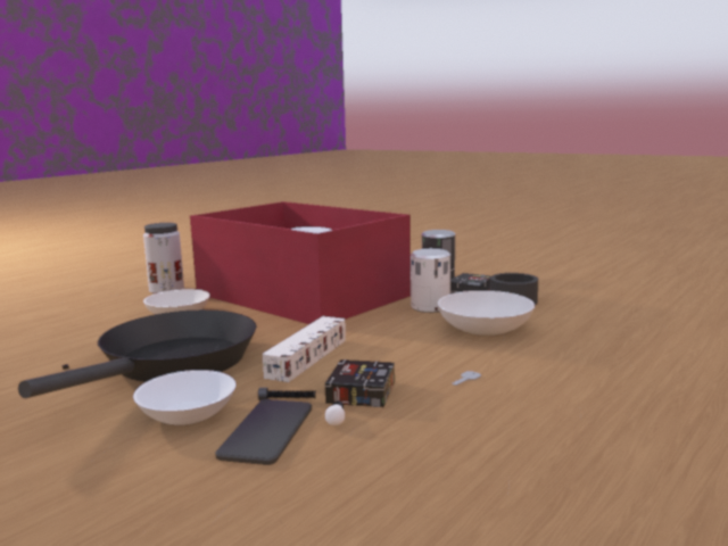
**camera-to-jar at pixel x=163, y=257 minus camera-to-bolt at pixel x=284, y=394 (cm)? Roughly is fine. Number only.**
53

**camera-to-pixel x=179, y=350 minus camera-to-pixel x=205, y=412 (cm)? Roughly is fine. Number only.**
27

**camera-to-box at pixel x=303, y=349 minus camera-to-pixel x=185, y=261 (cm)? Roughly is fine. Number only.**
-78

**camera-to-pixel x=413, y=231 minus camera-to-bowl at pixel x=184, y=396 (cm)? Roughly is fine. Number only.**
122

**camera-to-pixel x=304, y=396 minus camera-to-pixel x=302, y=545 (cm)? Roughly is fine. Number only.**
29

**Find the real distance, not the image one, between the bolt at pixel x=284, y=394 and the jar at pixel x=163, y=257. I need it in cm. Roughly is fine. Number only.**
64

